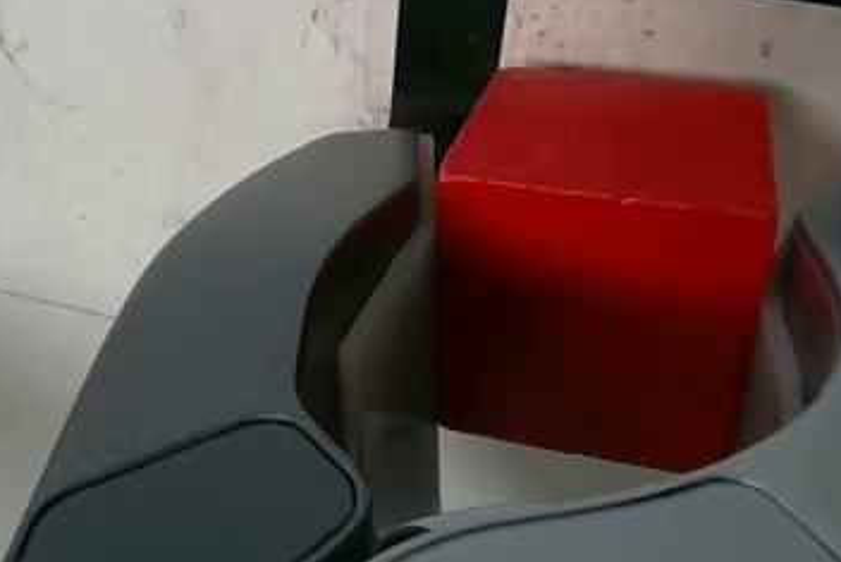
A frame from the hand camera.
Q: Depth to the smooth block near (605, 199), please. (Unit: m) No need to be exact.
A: 0.11 m.
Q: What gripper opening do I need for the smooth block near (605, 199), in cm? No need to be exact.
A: 4 cm.
